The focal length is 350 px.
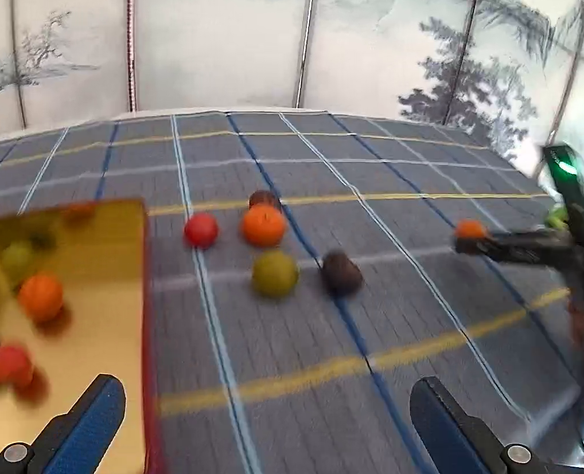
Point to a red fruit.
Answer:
(8, 365)

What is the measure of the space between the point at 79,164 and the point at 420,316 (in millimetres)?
476

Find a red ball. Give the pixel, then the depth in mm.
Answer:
[202,231], 307 mm

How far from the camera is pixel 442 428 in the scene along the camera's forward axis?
0.258 feet

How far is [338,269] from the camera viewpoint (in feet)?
0.92

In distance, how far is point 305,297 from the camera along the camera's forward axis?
0.29 m

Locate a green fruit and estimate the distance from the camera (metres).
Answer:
(16, 258), 0.232 metres

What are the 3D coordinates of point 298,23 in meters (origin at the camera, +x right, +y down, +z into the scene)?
(0.030, -0.626, 0.896)

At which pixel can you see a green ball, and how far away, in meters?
(275, 274), 0.267 meters

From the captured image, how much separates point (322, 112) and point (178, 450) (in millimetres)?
695

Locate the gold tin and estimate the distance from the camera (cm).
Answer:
(116,322), 23.8 cm

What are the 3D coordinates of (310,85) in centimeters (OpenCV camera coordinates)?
(6.1, -46.9, 102.1)

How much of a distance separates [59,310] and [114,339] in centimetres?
6.0

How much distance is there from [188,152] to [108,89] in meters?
0.65

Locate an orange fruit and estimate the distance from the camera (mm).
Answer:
(41, 296), 212 mm

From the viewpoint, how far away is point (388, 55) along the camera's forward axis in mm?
961

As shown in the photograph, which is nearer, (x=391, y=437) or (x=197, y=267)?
(x=391, y=437)

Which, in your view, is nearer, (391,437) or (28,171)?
(391,437)

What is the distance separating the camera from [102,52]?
0.82 m

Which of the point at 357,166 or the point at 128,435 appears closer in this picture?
the point at 128,435

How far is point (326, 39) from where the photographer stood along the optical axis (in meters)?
0.93

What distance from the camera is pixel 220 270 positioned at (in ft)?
0.98

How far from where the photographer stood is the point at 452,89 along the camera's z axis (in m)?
1.01
